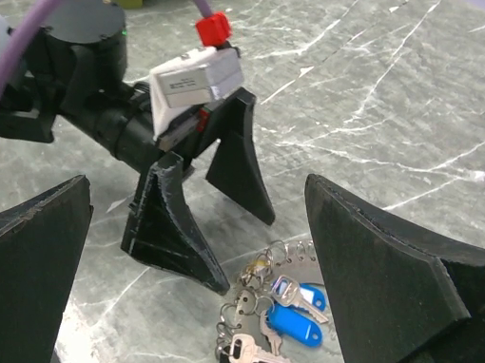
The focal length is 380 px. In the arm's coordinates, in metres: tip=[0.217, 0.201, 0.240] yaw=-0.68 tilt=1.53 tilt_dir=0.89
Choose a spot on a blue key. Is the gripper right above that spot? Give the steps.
Blue key: pixel (285, 319)
Going straight down, the gripper lands at: (228, 317)
Error right in the image: about 0.049 m
Error up in the image: about -0.005 m
Image right, in the arm's axes = (cos(yaw), sin(yaw)) = (cos(-0.68), sin(-0.68)) = (0.778, -0.629)
Image up, in the arm's axes = (-sin(yaw), cos(yaw)) = (0.629, 0.778)
Move = error right * image right + error up * image up = 0.049 * (0.778, -0.629) + (-0.005) * (0.629, 0.778) = (0.035, -0.035) m
New position = tip + move = (0.217, 0.201) + (0.035, -0.035) = (0.252, 0.166) m
Distance to move = sqrt(0.035^2 + (-0.035)^2) = 0.049 m
Lined up (within 0.02 m)? 0.049 >= 0.02, so no
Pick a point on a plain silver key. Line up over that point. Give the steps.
Plain silver key: pixel (285, 293)
Going straight down, the gripper lands at: (228, 317)
Error right in the image: about 0.053 m
Error up in the image: about 0.019 m
Image right, in the arm's axes = (cos(yaw), sin(yaw)) = (cos(-0.68), sin(-0.68)) = (0.778, -0.629)
Image up, in the arm's axes = (-sin(yaw), cos(yaw)) = (0.629, 0.778)
Move = error right * image right + error up * image up = 0.053 * (0.778, -0.629) + 0.019 * (0.629, 0.778) = (0.053, -0.019) m
New position = tip + move = (0.217, 0.201) + (0.053, -0.019) = (0.270, 0.182) m
Distance to move = sqrt(0.053^2 + (-0.019)^2) = 0.056 m
Lined up to begin with (within 0.02 m)? 0.056 >= 0.02, so no
